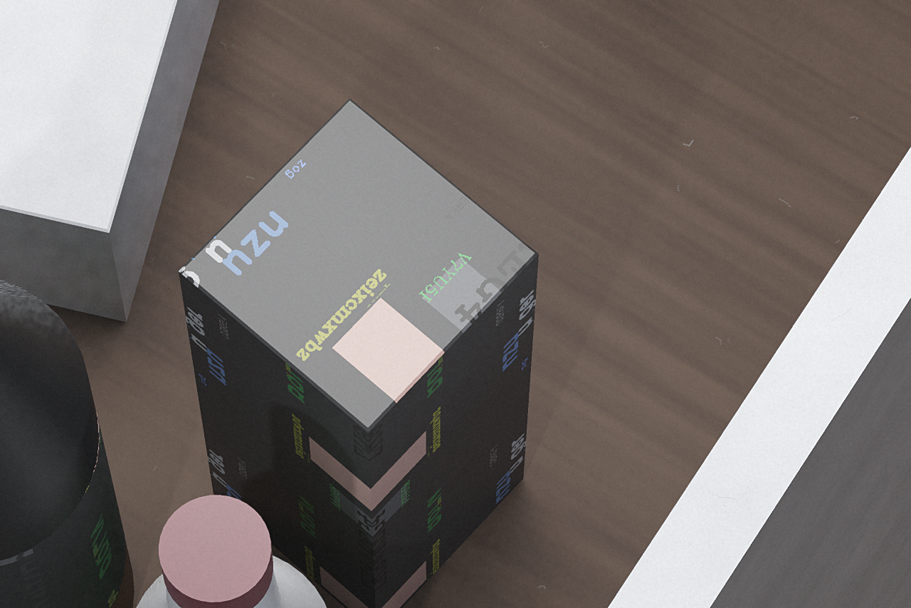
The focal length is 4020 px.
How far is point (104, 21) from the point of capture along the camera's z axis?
1.293 m

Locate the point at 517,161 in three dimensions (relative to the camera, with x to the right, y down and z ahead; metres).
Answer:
(0.021, -0.048, 1.364)

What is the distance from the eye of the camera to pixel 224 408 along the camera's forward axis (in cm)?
121.8

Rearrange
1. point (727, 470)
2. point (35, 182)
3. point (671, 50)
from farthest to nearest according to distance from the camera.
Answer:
point (671, 50) → point (35, 182) → point (727, 470)

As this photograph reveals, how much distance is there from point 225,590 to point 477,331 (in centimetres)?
12.1

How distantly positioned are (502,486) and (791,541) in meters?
0.283

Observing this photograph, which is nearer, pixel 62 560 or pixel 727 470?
pixel 727 470

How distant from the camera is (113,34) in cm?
129.2

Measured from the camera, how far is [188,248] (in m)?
1.351

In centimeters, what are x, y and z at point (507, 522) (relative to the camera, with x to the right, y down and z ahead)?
(1.7, 7.2, 131.7)

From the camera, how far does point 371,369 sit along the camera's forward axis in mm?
1124

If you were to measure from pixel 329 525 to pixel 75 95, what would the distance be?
166 mm

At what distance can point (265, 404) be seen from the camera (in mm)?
1178

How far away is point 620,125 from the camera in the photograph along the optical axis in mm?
1369

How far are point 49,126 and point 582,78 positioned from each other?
0.198 m

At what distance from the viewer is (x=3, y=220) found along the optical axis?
50.38 inches

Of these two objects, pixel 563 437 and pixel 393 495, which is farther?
pixel 563 437
